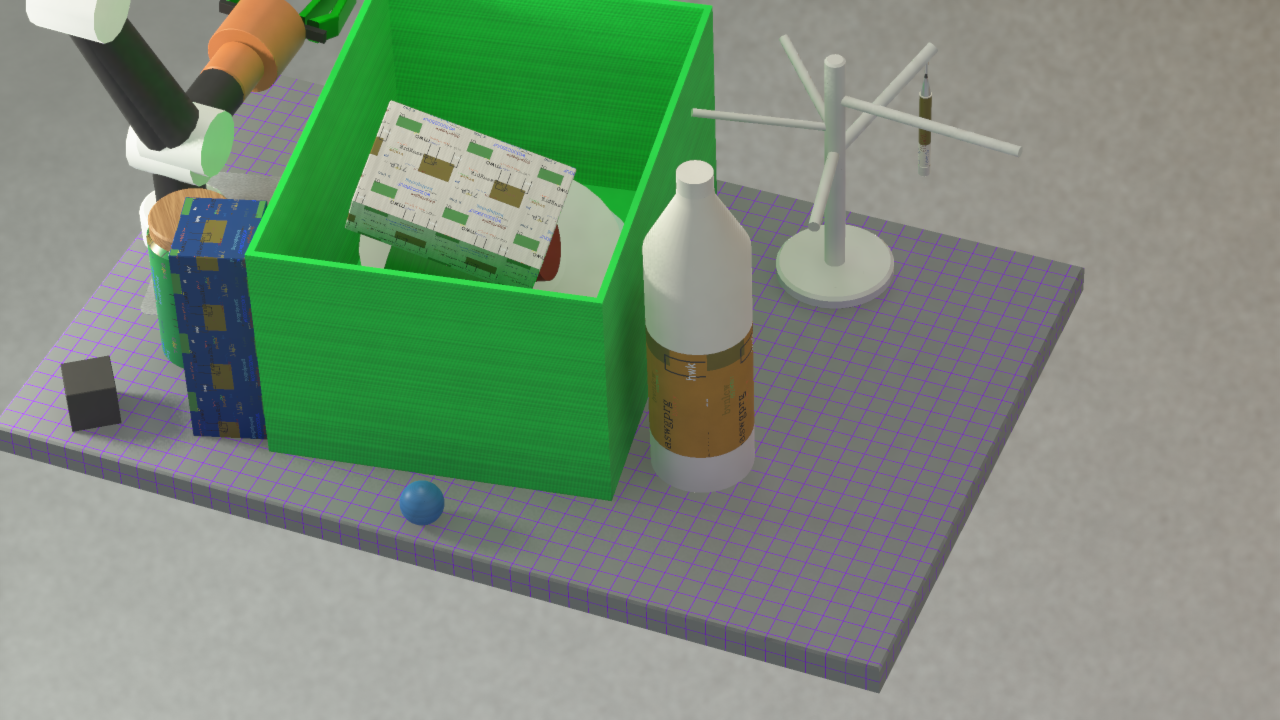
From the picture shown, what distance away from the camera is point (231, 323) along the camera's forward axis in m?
3.482

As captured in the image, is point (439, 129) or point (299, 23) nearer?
point (439, 129)

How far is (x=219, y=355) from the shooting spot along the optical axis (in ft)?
11.508

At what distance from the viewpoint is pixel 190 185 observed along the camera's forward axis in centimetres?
370.8

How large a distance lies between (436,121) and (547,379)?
230mm

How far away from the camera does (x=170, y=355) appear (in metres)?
3.631

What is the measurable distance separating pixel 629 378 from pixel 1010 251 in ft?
1.370

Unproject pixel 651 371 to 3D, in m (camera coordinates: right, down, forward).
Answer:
(0.009, 0.009, 3.447)

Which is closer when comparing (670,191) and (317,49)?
(670,191)

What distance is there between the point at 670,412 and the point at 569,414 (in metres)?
0.084

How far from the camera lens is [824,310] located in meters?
3.670

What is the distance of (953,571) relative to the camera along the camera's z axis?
433.7cm

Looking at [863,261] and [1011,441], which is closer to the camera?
[863,261]

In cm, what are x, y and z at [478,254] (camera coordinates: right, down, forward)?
(-13.2, -8.6, 341.9)

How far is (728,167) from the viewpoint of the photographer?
15.864ft

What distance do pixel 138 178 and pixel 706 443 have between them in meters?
1.551

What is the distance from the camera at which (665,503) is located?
3.496 metres
